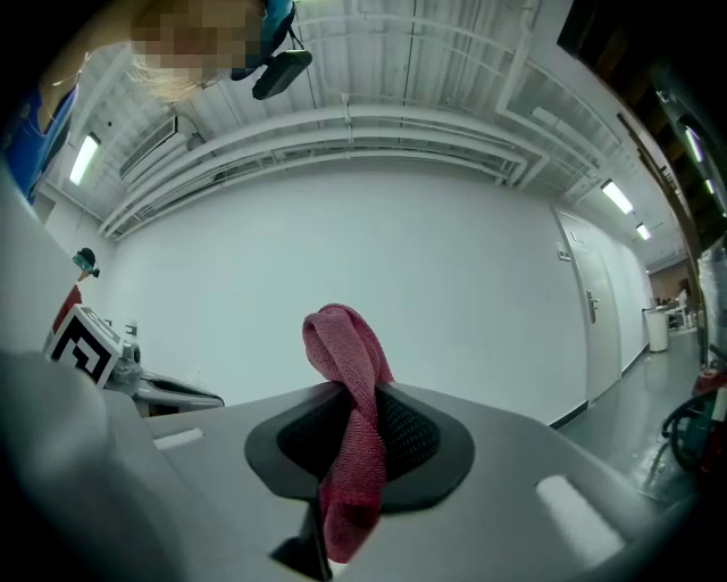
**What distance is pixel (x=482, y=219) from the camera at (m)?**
I'd estimate 1.19 m.

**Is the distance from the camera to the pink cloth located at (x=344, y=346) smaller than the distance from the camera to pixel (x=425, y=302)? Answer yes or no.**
yes

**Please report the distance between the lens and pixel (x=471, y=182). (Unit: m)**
1.32 m from the camera.

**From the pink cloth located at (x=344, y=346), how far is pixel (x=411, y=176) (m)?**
Roughly 1.66 m.

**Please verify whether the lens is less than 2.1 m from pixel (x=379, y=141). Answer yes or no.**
yes

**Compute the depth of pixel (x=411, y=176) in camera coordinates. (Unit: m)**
About 1.31 m from the camera.

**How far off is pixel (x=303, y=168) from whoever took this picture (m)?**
It's about 1.36 m away.

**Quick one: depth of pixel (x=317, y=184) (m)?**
It's 1.29 m away.

